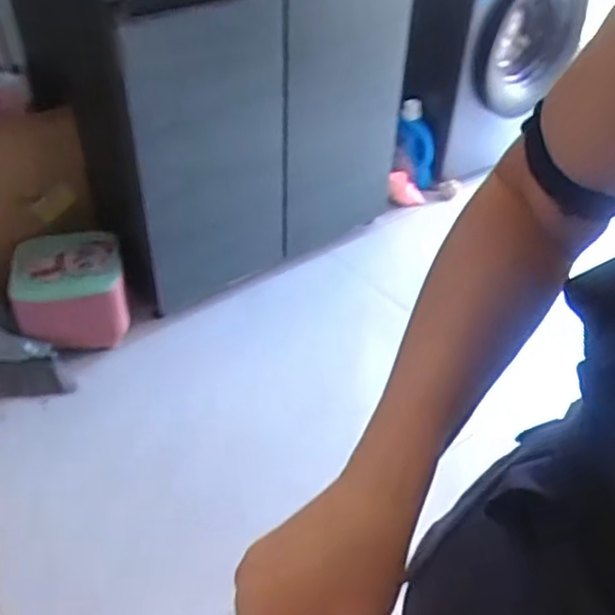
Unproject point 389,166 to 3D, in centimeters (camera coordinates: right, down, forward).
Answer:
(25.1, -42.9, 201.9)

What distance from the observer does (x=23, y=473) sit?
1.45 m

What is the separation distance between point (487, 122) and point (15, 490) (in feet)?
5.34

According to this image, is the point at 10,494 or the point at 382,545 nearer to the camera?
the point at 382,545

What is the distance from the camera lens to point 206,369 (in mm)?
1707

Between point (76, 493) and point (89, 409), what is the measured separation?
19.4 cm

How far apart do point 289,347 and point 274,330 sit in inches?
2.51

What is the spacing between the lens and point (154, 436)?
164.0cm

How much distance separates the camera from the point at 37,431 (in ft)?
4.92

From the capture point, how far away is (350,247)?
1869 millimetres

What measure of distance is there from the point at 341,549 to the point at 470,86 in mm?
1809

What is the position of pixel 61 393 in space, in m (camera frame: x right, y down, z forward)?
(-0.576, 0.201, 1.533)

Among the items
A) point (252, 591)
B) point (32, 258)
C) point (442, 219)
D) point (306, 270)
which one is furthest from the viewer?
point (442, 219)

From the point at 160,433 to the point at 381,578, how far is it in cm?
143.2

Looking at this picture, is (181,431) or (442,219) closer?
(181,431)

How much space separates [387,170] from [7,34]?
109.2 centimetres

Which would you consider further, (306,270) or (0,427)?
(306,270)

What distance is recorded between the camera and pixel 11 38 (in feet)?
5.17

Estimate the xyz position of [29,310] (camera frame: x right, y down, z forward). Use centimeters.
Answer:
(-63.6, 0.8, 150.1)

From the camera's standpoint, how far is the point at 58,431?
4.997ft

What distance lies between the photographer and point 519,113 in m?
2.06

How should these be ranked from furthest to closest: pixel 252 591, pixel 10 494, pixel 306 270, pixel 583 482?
1. pixel 306 270
2. pixel 10 494
3. pixel 583 482
4. pixel 252 591

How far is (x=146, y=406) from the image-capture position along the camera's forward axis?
5.373 ft
